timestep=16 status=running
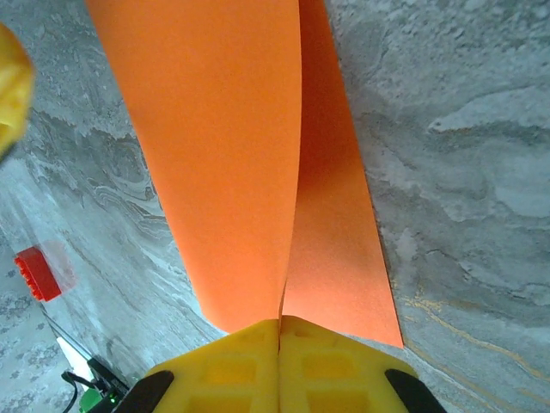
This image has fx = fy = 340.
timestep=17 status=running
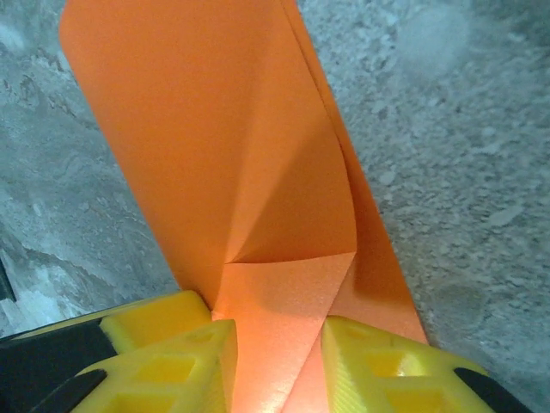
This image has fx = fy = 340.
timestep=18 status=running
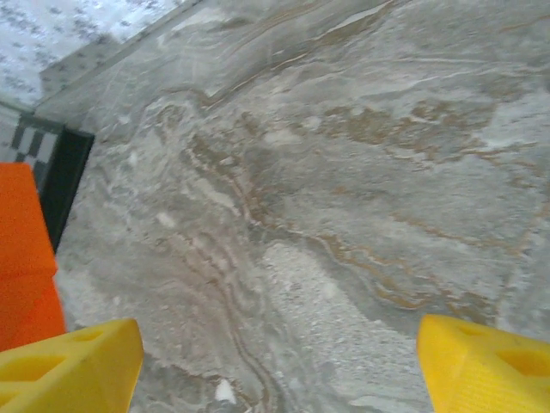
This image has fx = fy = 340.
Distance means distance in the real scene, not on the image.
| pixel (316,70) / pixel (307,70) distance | 0.9 centimeters |
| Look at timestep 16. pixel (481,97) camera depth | 6.7 centimeters |
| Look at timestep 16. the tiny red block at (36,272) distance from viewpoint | 40.5 centimeters |
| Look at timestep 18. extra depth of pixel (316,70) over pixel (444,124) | 6.7 centimeters |
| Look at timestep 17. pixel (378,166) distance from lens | 7.4 centimeters |
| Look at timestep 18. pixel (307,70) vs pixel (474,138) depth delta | 8.3 centimeters |
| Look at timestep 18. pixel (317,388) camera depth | 23.5 centimeters |
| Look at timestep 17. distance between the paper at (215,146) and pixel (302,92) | 3.5 centimeters |
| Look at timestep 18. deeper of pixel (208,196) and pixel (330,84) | Pixel (208,196) |
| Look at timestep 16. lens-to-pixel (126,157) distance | 17.0 centimeters |
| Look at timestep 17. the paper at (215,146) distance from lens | 10.2 centimeters |
